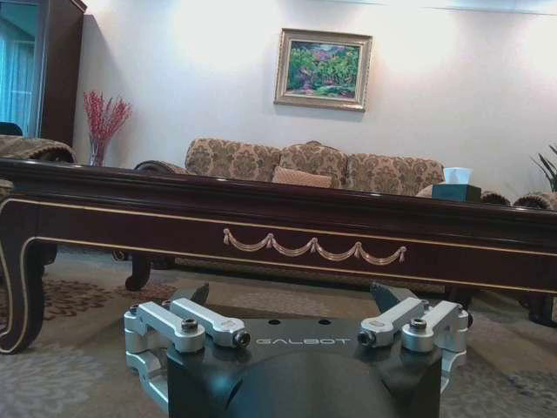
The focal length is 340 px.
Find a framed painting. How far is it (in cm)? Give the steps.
Location: (324, 69)
Edge pixels: (277, 65), (368, 73)
Size in pixels = sqrt((368 - 277)**2 + (73 - 65)**2) = 91 px
Actual size ~ 80.4 cm
Depth = focal length * actual size / size in pixels = 340 * 80.4 / 91 = 300.4 cm
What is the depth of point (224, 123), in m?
3.021
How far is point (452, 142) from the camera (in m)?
2.917
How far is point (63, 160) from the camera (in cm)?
169.6
